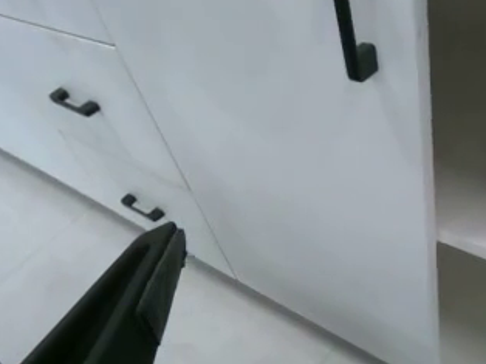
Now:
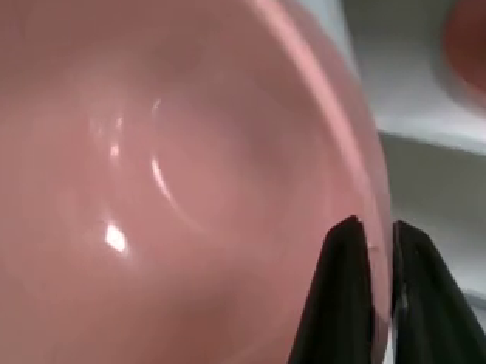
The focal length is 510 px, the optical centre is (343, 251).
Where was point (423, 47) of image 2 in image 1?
out of view
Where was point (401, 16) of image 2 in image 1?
[473, 150]
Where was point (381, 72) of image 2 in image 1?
[450, 192]
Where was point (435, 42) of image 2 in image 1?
out of view
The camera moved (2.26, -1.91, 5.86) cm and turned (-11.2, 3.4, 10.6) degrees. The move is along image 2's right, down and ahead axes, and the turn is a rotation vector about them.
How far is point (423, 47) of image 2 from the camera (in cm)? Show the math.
Same point in image 1: out of view, so can't triangulate
Depth ≈ 42.2 cm
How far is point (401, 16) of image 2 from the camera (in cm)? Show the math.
Same point in image 1: (473, 150)
Lens distortion: small
With the camera's turn undone = (473, 150) rotated by (11.2, -3.4, -10.6) degrees = (417, 22)
Shift in x = 417 - 401 = 16 px
Pixels from centre = 417 - 343 = 74 px
Depth = (focal length × move right - pixels from centre × move ahead) / shift = (510 × 2.26 - 74 × 5.86) / 16 = (1152.6 - 433.64) / 16 = 718.96 / 16 = 44.9 cm
